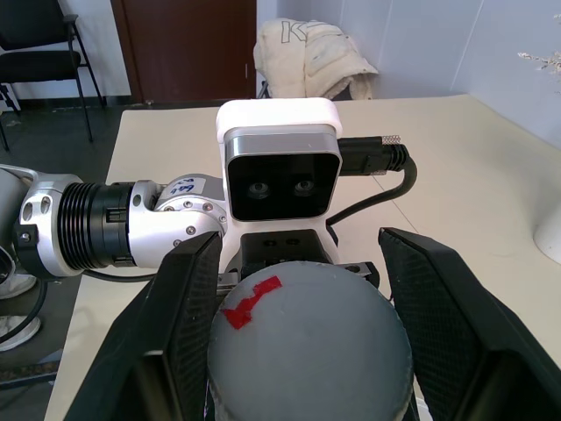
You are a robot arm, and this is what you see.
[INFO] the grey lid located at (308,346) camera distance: 2.9 inches.
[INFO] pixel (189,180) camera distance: 8.2 inches.
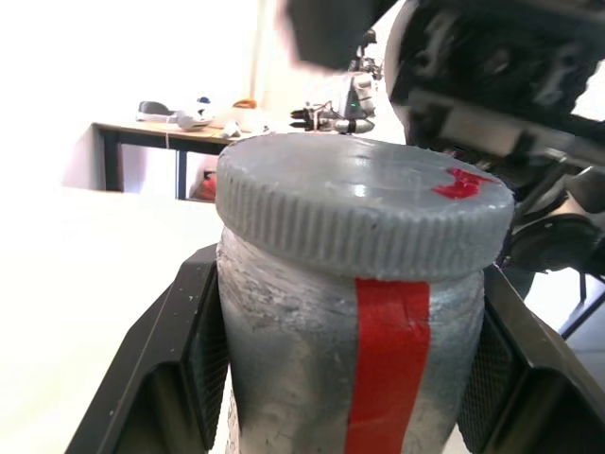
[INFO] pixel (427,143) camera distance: 4.8 inches.
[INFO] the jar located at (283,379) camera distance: 2.4 inches.
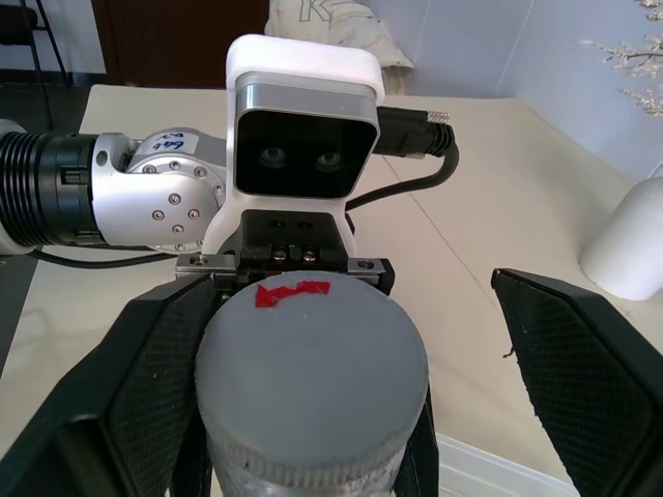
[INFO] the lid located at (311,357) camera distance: 3.1 inches.
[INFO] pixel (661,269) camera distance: 15.8 inches.
